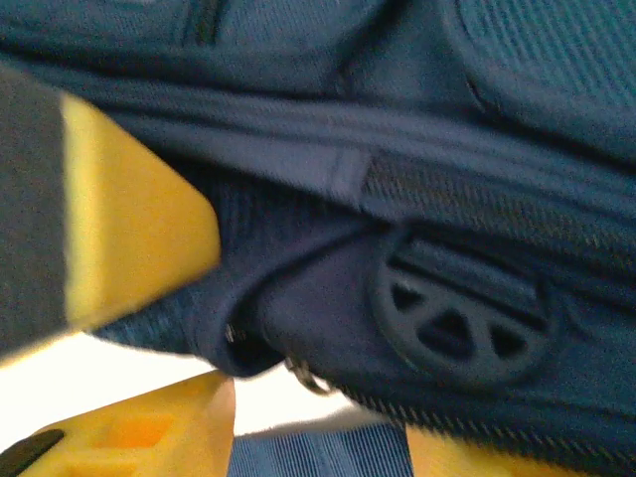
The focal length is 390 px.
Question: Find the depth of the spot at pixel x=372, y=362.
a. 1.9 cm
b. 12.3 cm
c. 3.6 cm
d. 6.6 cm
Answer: d

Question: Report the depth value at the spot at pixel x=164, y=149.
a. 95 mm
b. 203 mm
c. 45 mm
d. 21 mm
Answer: a

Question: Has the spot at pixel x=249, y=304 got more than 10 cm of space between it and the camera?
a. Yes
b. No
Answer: b

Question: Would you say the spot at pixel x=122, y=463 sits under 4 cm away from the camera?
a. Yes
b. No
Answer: b

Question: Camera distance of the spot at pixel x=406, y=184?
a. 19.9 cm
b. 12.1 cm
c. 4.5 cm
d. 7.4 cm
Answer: d

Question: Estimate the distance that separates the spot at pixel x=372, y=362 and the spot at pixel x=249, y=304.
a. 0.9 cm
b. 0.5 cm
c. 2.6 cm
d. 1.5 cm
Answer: c

